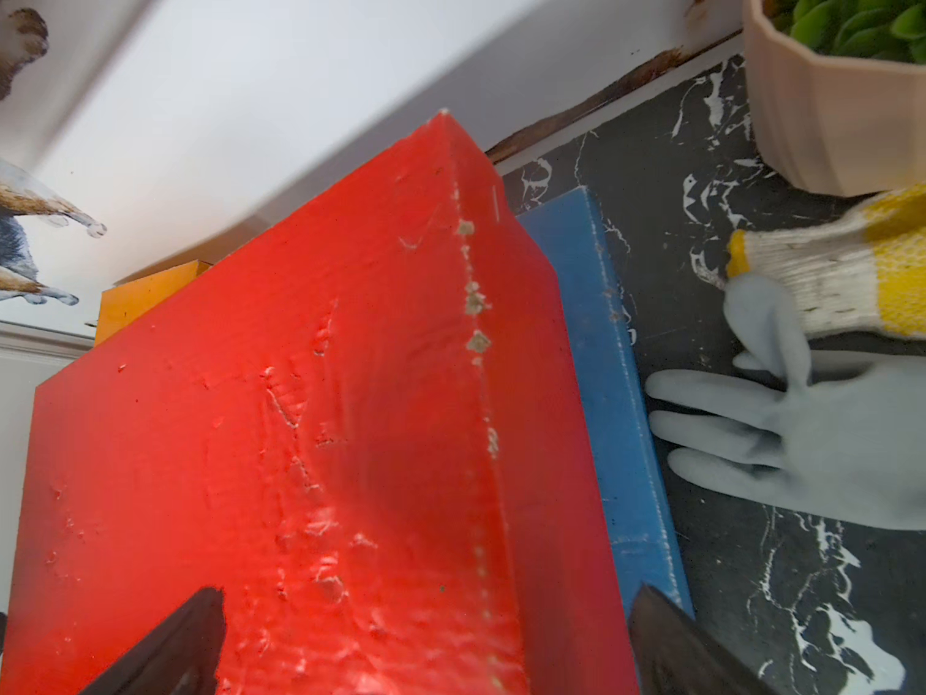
The side offset from the fingertips to the grey rubber glove at (889, 440) works out to 22.6 cm right.
The side offset from the fingertips to the green plant at (906, 32) works out to 18.1 cm right.
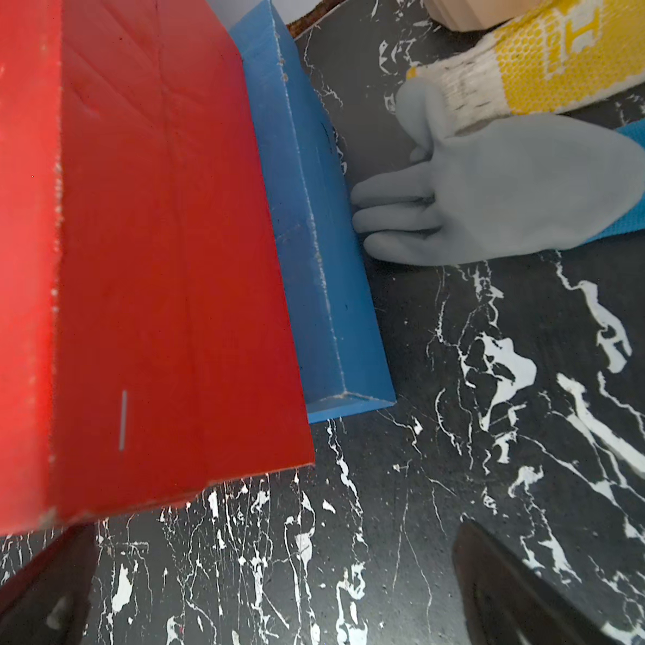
The side offset from the fingertips to the red shoebox at (39, 363) works out to 4.7 cm left.
The side offset from the fingertips to the grey rubber glove at (521, 186) works out to 15.0 cm right.
